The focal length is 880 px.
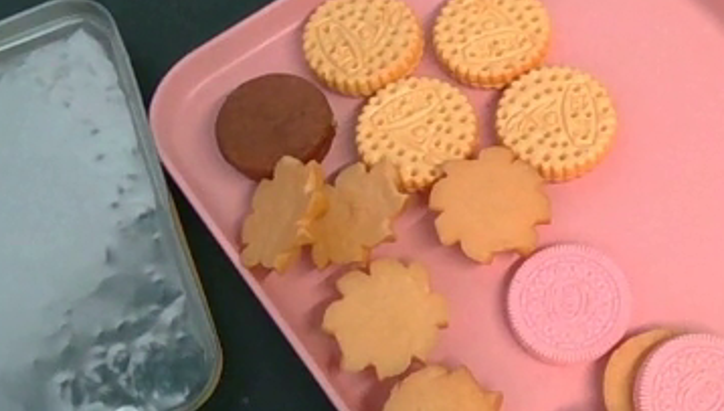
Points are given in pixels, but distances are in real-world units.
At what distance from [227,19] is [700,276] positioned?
0.226 m

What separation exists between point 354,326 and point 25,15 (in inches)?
7.73

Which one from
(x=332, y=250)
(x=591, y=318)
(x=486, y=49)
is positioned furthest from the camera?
(x=486, y=49)

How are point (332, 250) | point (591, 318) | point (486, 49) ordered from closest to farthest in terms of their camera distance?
point (591, 318)
point (332, 250)
point (486, 49)

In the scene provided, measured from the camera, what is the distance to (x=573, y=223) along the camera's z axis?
321 millimetres

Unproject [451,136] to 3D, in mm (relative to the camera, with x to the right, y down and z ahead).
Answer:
(35, -26, 336)

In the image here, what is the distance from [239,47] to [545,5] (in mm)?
127

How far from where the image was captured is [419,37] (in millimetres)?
360

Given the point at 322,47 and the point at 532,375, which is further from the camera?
the point at 322,47

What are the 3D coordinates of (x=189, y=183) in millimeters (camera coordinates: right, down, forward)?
(-64, -8, 359)

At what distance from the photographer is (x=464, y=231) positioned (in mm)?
316

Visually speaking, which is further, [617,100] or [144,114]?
[144,114]

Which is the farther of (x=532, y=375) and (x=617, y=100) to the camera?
(x=617, y=100)

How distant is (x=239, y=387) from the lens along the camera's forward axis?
12.79 inches

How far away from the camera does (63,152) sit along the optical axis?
1.231 ft

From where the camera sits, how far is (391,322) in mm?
305

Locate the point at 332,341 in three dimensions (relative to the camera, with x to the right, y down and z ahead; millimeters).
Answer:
(-9, 48, 319)

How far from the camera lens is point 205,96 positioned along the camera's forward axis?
0.377 meters

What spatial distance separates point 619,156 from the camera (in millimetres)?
329

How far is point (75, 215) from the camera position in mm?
362

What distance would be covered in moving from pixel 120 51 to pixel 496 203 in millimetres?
168

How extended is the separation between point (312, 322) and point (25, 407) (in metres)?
0.103

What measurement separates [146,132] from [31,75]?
6.4 centimetres
